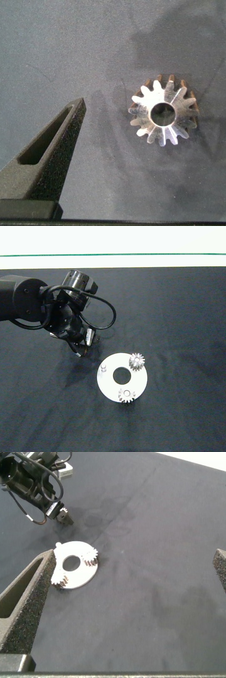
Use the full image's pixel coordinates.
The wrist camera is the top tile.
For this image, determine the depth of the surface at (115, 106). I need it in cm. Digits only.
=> 15.5
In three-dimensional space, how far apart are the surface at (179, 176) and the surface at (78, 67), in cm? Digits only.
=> 11.5
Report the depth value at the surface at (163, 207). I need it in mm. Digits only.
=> 171
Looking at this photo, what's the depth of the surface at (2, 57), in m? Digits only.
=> 0.169
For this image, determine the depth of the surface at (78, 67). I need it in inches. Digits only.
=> 6.0
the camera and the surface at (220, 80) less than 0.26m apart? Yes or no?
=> yes
